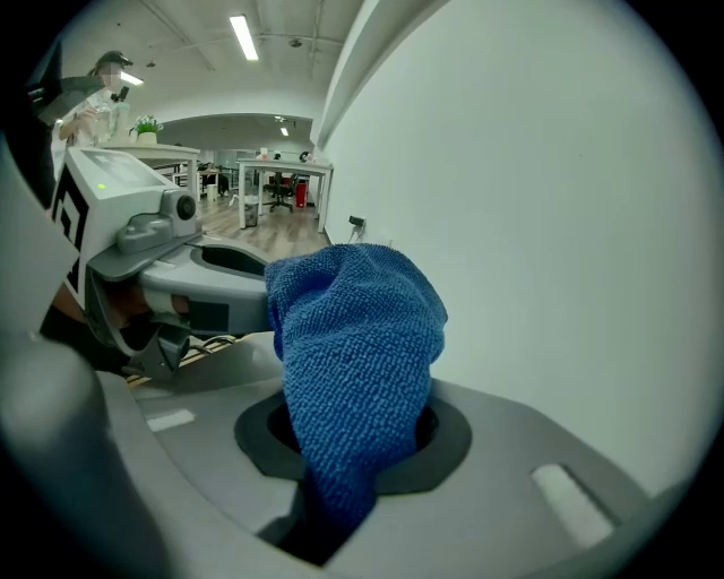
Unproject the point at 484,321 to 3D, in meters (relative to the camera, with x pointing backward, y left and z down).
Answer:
(-0.244, -0.204, 0.058)

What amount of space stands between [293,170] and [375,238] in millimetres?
1923

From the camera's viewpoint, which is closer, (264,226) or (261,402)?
(261,402)

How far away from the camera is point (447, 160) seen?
11.78 inches

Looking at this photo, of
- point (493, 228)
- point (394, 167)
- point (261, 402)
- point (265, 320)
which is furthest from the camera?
point (394, 167)

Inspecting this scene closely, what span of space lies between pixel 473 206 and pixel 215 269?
36.0 centimetres

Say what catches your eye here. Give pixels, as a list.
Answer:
- cloth (353, 338)

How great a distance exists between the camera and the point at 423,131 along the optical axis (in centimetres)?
35.6

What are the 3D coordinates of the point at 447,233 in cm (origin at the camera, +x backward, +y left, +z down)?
(-32.0, -17.6, -10.9)

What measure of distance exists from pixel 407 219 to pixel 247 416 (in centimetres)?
49.2

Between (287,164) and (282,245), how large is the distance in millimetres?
1009

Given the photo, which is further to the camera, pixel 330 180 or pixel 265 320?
pixel 330 180

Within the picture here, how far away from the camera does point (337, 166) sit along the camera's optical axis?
1.461m

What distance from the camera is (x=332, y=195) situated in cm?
165.3

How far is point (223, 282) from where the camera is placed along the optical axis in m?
0.073

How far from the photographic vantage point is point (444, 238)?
328 mm

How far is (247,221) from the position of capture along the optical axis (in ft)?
5.539

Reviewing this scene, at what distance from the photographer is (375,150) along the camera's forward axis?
2.161ft
